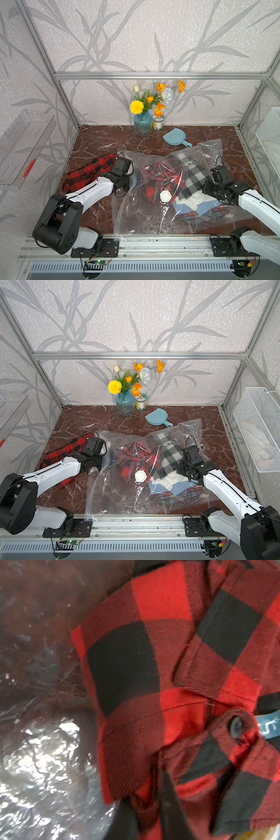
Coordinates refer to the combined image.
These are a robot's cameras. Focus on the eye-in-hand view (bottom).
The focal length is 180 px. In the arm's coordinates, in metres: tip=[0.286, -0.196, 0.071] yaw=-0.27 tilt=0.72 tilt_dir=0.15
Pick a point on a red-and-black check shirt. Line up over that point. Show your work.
Red-and-black check shirt: at (171, 644)
Going straight down, the gripper lands at: (101, 735)
Error right in the picture ≈ 0.021 m
Error up in the picture ≈ 0.066 m
Picture right, in the arm's axes = (cos(yaw), sin(yaw)) = (cos(-0.27), sin(-0.27)) = (0.964, -0.267)
Picture up, in the arm's axes = (-sin(yaw), cos(yaw)) = (0.267, 0.964)
Move = error right × picture right + error up × picture up = 0.021 × (0.964, -0.267) + 0.066 × (0.267, 0.964) = (0.038, 0.058) m
New position = tip + move = (0.286, -0.196) + (0.038, 0.058) = (0.324, -0.138) m
Length of the move = √(0.038² + 0.058²) = 0.069 m
Lined up to begin with (within 0.02 m)? 0.069 ≥ 0.02, so no
